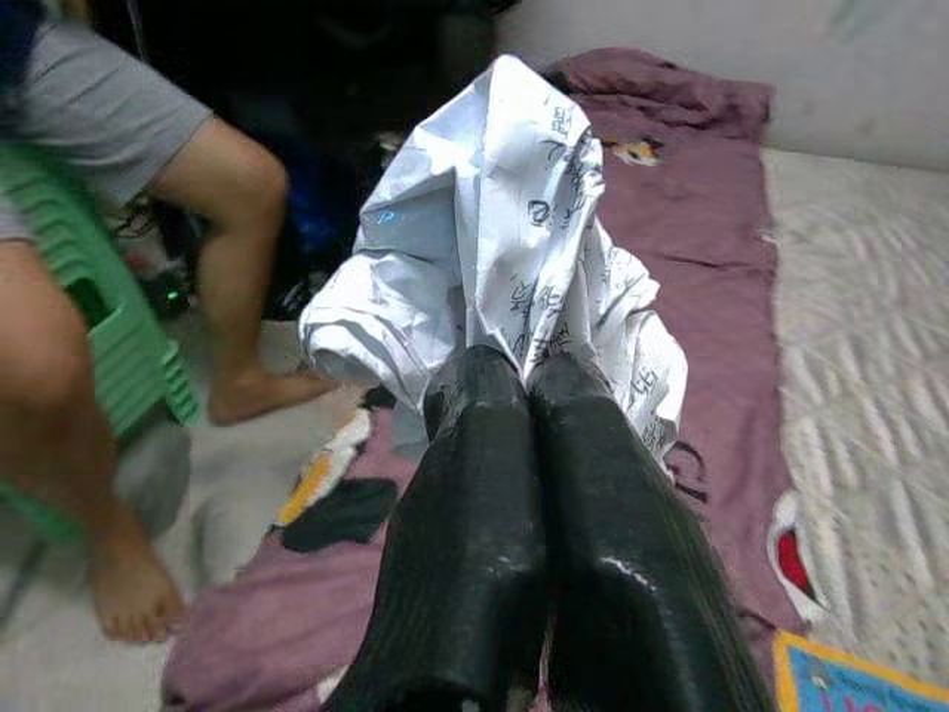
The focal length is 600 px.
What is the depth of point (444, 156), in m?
0.109
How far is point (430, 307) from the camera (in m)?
0.119
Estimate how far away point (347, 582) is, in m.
0.407
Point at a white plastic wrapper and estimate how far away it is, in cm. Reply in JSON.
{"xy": [482, 248], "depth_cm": 10.0}
